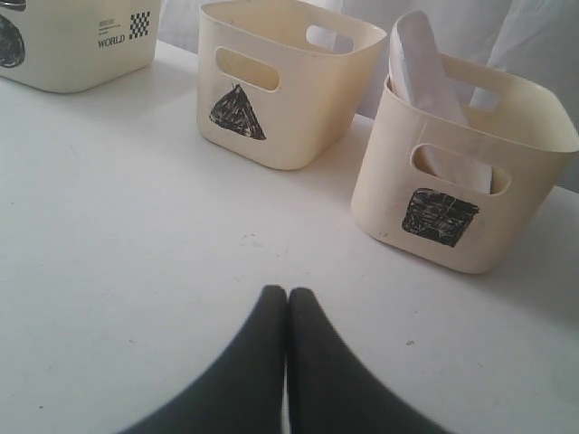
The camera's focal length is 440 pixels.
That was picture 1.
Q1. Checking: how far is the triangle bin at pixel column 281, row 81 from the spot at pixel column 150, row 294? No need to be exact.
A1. Estimated: 24cm.

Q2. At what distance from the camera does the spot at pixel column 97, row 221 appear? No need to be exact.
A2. The spot at pixel column 97, row 221 sits about 39cm away.

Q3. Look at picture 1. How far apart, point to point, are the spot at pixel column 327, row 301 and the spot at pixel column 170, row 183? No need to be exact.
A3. About 21cm apart.

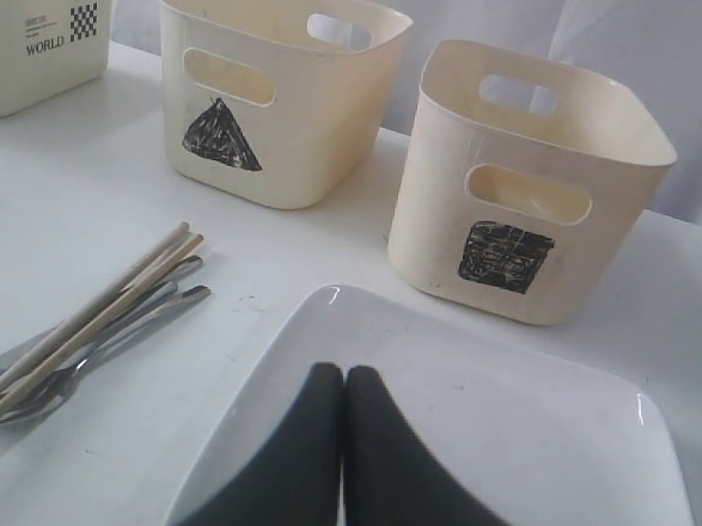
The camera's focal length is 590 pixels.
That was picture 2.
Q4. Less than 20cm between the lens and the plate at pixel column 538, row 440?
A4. no

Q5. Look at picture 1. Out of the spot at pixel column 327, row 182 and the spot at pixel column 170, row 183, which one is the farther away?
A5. The spot at pixel column 327, row 182, it's more distant.

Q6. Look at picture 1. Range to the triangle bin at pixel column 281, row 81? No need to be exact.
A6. It's 45cm away.

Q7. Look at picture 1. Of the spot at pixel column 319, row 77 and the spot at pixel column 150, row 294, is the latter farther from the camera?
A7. no

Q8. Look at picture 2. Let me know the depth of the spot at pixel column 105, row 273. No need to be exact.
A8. 41cm from the camera.

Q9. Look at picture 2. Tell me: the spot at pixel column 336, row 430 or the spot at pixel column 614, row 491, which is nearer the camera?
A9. The spot at pixel column 336, row 430 is nearer.

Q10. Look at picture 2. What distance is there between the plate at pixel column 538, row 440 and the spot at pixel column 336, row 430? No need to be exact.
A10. It comes to 30cm.

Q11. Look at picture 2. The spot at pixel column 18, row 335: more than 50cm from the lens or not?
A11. no

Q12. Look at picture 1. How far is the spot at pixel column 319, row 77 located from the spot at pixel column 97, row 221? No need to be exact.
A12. Close to 25cm.

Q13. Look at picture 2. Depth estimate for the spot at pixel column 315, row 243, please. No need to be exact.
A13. 49cm.

